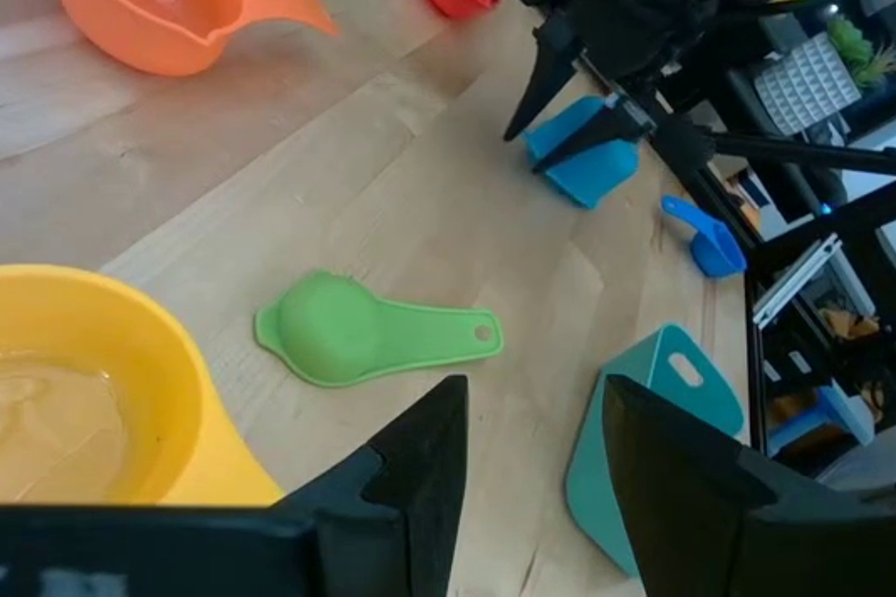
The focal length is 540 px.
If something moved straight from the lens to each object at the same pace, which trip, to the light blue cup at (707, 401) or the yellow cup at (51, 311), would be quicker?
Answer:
the yellow cup
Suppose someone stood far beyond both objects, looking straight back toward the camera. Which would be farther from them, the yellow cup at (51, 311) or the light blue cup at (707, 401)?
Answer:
the yellow cup
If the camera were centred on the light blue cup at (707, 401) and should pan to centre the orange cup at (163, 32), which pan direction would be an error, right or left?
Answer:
right
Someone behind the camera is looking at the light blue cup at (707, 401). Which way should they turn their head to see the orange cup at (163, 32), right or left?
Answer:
left
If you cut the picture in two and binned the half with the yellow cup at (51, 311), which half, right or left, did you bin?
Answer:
left
